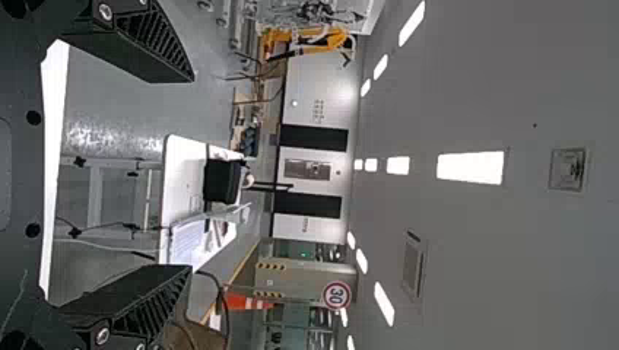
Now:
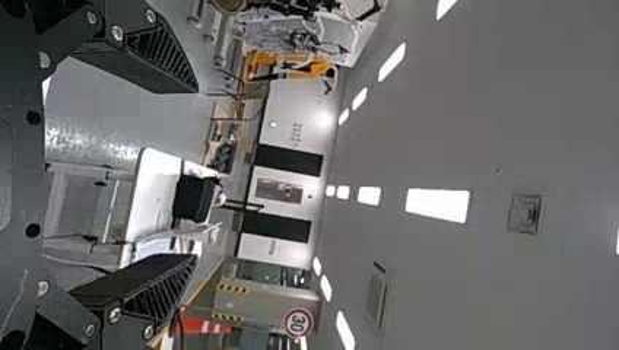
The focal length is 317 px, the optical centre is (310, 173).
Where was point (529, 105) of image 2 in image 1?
[568, 51]
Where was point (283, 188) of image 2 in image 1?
[311, 167]
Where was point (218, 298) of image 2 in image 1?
[258, 276]
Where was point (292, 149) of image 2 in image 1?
[316, 126]
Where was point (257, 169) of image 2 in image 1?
[284, 150]
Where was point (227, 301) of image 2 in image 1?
[266, 279]
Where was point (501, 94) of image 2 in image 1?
[535, 42]
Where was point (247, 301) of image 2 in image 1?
[286, 278]
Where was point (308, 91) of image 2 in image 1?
[327, 65]
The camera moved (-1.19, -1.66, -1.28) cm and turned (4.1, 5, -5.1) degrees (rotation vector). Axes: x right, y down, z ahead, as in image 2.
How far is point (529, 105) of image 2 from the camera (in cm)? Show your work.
Match in image 1: (568, 51)
Lens distortion: small
Corrected for the turn = (568, 51) rotated by (-4.1, -5, 5.1) degrees = (528, 103)
Parallax in y = 103 − 105 = -2 px, too small to triangulate
Estimated depth ≈ 213.6 cm
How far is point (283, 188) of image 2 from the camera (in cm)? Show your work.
Match in image 1: (311, 167)
Lens distortion: small
Corrected for the turn = (311, 167) rotated by (-4.1, -5, 5.1) degrees = (283, 189)
Parallax in y = 189 − 188 = 1 px, too small to triangulate
Estimated depth ≈ 897.8 cm
